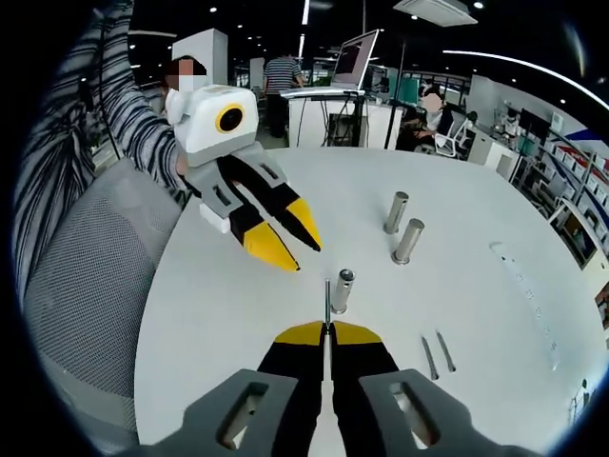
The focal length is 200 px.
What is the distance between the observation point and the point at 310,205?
1.118ft

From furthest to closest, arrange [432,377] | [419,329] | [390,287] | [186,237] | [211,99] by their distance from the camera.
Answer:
[186,237]
[390,287]
[419,329]
[432,377]
[211,99]

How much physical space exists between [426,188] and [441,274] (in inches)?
10.21

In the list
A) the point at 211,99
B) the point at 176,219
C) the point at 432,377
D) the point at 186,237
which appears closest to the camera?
the point at 211,99

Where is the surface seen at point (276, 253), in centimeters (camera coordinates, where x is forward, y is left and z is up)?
(15.2, 3.2, -1.6)

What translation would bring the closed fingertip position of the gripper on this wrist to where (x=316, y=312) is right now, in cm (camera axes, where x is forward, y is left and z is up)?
(7.6, 0.5, -2.3)

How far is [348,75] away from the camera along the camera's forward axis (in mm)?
556

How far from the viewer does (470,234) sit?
1.004ft

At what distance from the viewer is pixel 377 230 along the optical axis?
300 mm

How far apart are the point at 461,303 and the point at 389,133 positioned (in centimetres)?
180.6

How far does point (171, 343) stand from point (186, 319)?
3.6cm

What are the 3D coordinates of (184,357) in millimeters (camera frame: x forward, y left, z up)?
(144, 139, -130)

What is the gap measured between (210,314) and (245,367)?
0.236 ft

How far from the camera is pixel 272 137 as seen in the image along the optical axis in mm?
2826

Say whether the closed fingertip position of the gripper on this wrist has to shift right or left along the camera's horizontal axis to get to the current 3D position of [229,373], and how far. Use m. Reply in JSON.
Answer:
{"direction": "left", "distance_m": 0.087}

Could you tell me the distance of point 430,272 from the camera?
24.2 cm

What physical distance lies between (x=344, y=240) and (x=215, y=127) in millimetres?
217

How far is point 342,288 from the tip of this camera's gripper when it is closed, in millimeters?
48

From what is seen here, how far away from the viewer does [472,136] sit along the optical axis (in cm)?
233.7

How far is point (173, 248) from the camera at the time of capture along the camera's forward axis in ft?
0.83

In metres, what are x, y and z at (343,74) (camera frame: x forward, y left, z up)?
(0.593, -0.102, 0.607)

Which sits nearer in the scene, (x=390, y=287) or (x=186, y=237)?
(x=390, y=287)

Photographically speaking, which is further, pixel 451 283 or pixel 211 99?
pixel 451 283

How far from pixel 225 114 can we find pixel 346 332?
17.1 centimetres

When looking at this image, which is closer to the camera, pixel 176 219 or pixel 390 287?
pixel 390 287

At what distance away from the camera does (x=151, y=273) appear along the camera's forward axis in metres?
0.23

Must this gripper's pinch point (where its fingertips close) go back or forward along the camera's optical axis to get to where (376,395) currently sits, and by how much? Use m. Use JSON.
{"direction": "back", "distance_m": 0.082}
